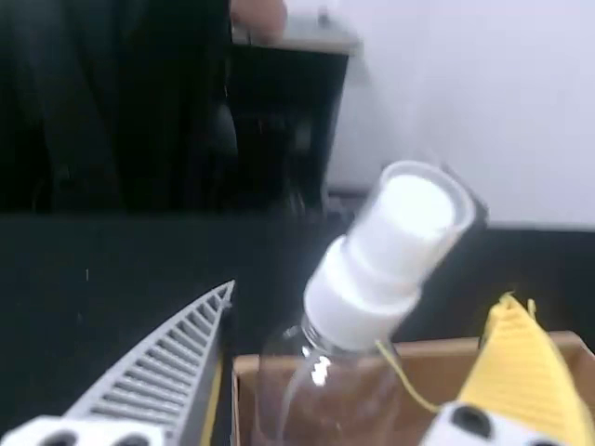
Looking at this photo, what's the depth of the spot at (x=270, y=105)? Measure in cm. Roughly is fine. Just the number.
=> 146
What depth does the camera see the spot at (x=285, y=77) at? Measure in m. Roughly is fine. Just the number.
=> 1.44
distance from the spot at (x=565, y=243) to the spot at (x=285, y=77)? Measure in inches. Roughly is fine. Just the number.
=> 47
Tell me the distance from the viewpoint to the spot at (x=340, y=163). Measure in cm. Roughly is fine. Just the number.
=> 175
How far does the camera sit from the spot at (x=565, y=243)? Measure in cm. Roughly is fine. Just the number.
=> 37
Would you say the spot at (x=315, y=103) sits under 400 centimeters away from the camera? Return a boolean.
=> True
